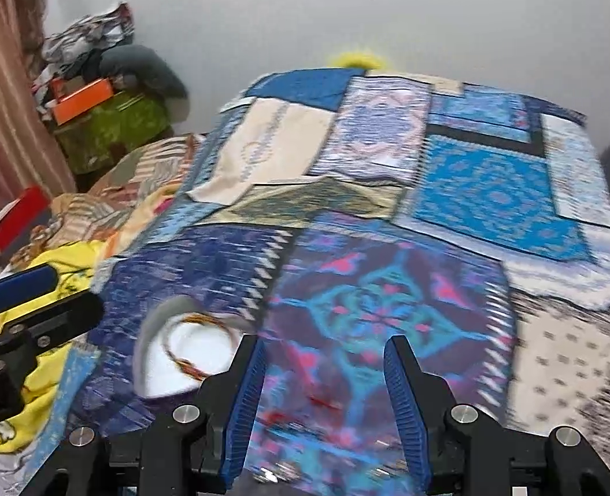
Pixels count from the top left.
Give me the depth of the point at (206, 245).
34.7 cm.
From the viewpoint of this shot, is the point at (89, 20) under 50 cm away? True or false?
False.
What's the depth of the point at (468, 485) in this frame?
5.2 cm.
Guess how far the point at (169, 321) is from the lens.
27.8 cm.
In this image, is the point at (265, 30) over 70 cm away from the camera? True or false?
True.
